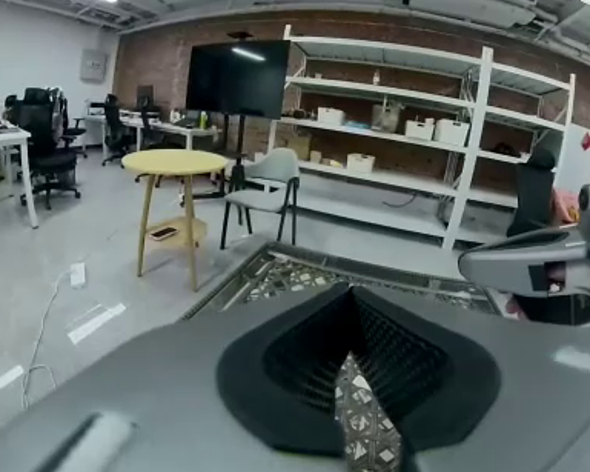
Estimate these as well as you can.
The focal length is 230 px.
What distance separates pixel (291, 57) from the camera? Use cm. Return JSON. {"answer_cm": 238.5}
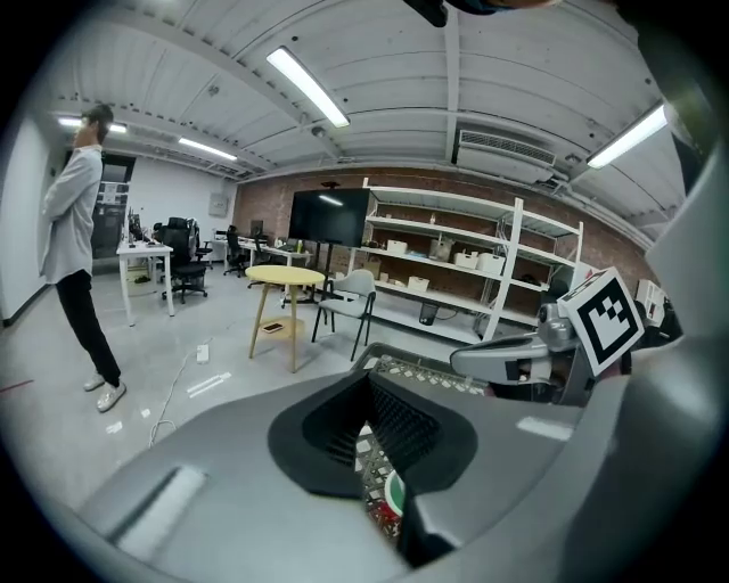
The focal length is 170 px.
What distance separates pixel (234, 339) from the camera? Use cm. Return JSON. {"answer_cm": 139.0}
